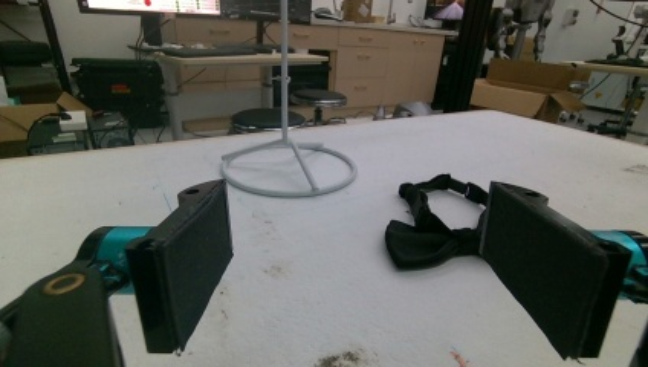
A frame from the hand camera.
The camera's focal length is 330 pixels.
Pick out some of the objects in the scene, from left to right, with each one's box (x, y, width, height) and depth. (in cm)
cardboard box: [0, 92, 92, 66]; 153.4 cm
black computer tower: [72, 58, 92, 72]; 236.6 cm
computer keyboard: [160, 46, 97, 12]; 145.1 cm
wooden drawer cabinet: [165, 17, 90, 27]; 218.8 cm
round black stool: [231, 109, 75, 24]; 135.6 cm
computer keyboard: [237, 43, 58, 11]; 171.6 cm
wooden drawer cabinet: [264, 23, 74, 27]; 258.1 cm
round black stool: [290, 89, 57, 35]; 179.1 cm
wooden drawer cabinet: [335, 78, 49, 29]; 313.1 cm
wooden drawer cabinet: [336, 46, 54, 32]; 294.2 cm
wooden drawer cabinet: [339, 28, 52, 21]; 282.7 cm
wooden drawer cabinet: [384, 32, 61, 72]; 335.1 cm
cardboard box: [471, 58, 117, 64]; 194.1 cm

